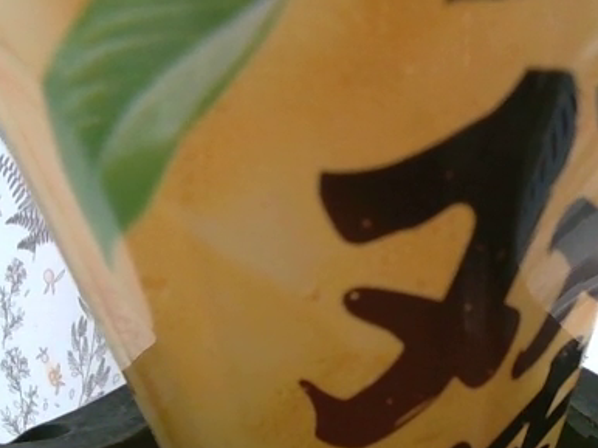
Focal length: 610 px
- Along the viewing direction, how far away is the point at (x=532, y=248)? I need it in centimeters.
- Along the camera's viewing axis, the point at (x=532, y=248) is 5.3cm out.
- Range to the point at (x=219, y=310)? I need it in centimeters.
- From the viewpoint of this photo, the point at (x=219, y=310) is 5.5cm away.
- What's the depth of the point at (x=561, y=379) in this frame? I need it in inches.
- From where the picture was taken, the point at (x=561, y=379) is about 2.7in away.
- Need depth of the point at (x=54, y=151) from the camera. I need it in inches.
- The point at (x=54, y=151) has a depth from the camera of 2.1in.
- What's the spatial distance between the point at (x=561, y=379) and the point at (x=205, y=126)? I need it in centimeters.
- The actual distance between the point at (x=561, y=379) and the point at (x=205, y=126) is close to 5.0cm.
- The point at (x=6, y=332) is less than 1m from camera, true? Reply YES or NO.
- YES
